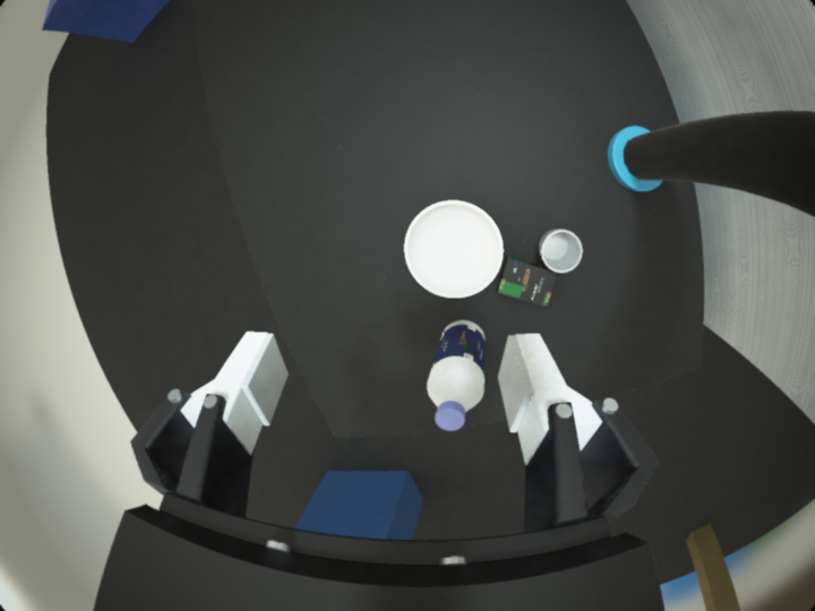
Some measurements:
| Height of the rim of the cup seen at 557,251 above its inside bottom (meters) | 0.04 |
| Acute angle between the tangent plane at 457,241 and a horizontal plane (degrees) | 0 |
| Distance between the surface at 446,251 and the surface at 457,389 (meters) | 0.20 |
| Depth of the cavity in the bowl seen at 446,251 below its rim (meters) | 0.04 |
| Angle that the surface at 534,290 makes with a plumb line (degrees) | 90 |
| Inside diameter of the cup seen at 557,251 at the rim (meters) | 0.05 |
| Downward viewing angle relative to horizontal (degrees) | 66 |
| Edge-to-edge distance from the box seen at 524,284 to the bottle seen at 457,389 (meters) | 0.06 |
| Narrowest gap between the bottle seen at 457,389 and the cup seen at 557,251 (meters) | 0.13 |
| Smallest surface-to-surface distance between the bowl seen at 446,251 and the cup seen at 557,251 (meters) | 0.05 |
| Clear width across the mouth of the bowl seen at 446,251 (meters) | 0.12 |
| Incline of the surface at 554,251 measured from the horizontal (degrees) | 1 |
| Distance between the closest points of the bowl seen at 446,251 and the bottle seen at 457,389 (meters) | 0.05 |
